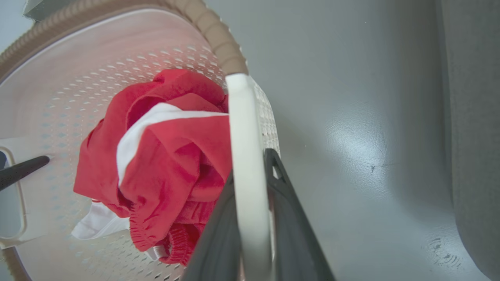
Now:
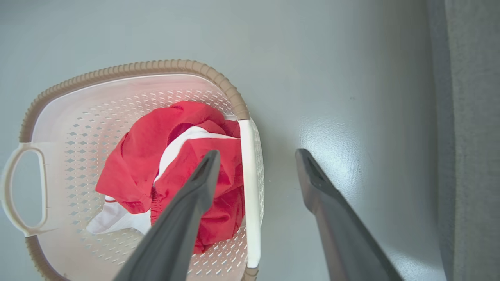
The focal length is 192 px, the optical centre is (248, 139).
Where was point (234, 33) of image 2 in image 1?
[261, 31]
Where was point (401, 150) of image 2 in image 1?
[405, 116]
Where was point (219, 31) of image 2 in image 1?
[247, 30]
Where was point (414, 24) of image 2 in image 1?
[412, 12]
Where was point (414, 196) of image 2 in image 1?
[417, 153]
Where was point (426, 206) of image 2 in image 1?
[428, 161]
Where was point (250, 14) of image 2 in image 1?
[273, 13]
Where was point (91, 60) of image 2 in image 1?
hidden
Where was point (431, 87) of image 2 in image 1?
[428, 63]
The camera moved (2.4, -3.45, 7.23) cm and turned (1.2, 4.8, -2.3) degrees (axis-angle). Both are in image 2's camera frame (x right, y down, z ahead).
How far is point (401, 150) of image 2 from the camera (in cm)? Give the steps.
Same point in image 1: (405, 116)
Lens distortion: small
Without the rotation = (405, 116) rotated by (-1.2, -4.8, 2.3) degrees = (380, 127)
Disparity in y = 127 − 150 = -23 px
Pixels from centre = 127 − 139 = -12 px
Depth = (focal length × move down − pixels from centre × move ahead) / disparity = (192 × (-3.45) − (-12) × 7.23) / (-23) = (-662.4 − (-86.76)) / (-23) = -575.64 / (-23) = 25.0 cm
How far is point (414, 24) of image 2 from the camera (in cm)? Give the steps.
Same point in image 1: (412, 12)
Lens distortion: too large to triangulate
Depth by eye ≈ 24.3 cm
